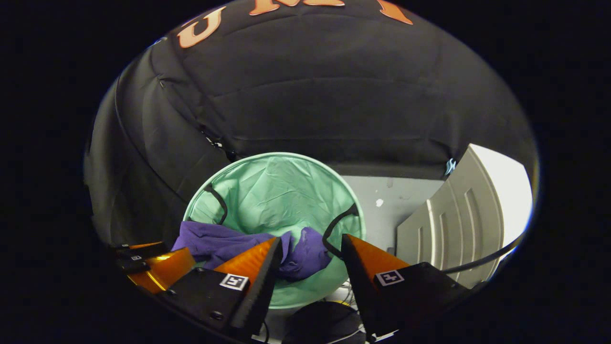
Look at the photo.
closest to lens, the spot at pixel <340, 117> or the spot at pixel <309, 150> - the spot at pixel <340, 117>
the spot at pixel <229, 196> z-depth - 38.0 cm
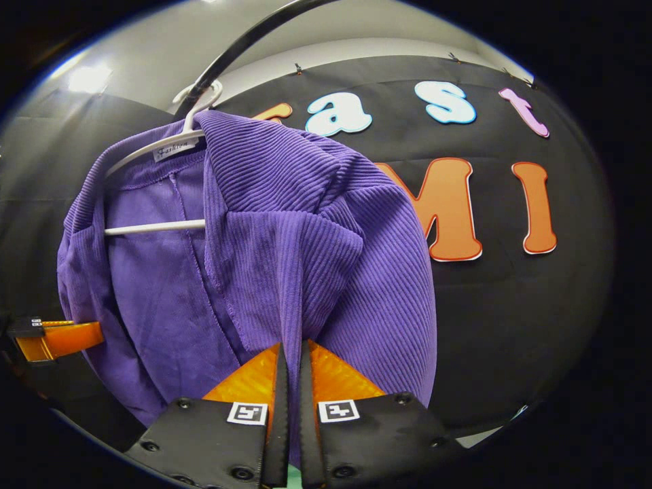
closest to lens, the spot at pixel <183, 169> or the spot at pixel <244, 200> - the spot at pixel <244, 200>
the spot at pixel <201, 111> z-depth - 14.8 cm
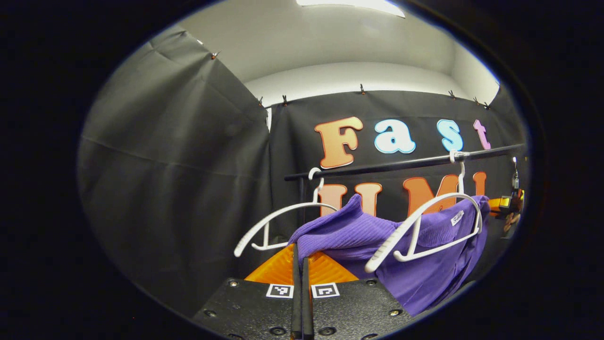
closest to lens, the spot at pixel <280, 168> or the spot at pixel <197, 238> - the spot at pixel <197, 238>
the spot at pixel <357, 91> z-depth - 82.8 cm
